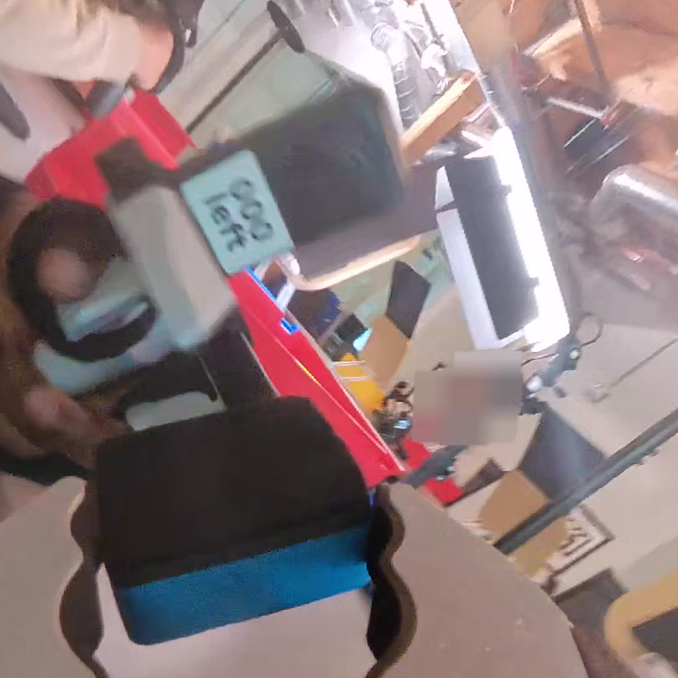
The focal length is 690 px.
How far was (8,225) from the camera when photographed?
0.248 meters

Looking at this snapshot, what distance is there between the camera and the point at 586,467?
2141 millimetres

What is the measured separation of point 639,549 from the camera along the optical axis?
4857 mm

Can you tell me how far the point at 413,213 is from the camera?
4.433 feet

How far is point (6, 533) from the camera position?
0.321 feet

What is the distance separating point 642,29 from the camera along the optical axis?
213.99 inches
